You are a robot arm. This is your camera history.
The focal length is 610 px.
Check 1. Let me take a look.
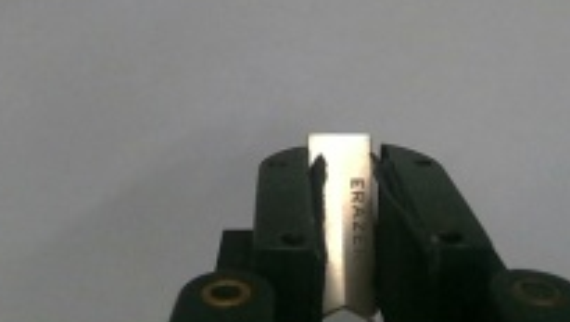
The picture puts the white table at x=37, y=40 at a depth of 14.2 cm.
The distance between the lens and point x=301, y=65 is 14.4 cm.
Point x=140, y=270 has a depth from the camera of 12.6 cm.
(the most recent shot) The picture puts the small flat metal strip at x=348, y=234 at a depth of 9.3 cm.
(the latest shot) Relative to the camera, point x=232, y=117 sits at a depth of 13.9 cm.
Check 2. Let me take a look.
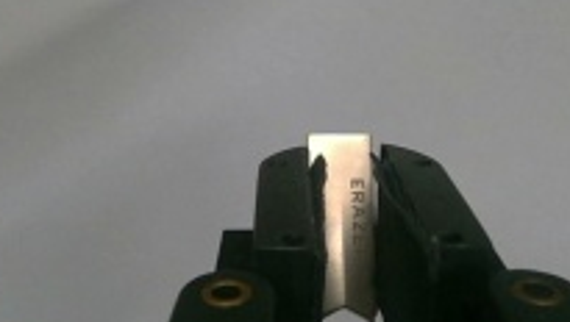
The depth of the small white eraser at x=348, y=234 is 9.3 cm.
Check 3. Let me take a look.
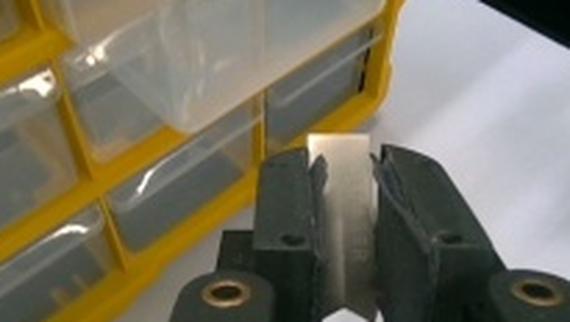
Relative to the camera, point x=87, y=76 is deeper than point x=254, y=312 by 20.3 cm.
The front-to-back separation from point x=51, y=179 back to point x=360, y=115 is 19.5 cm.
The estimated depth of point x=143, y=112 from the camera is 32.0 cm.
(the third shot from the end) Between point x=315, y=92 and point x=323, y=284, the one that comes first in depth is point x=323, y=284.
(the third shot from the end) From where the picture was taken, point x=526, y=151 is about 14.1 cm away.
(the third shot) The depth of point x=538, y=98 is 54.1 cm.
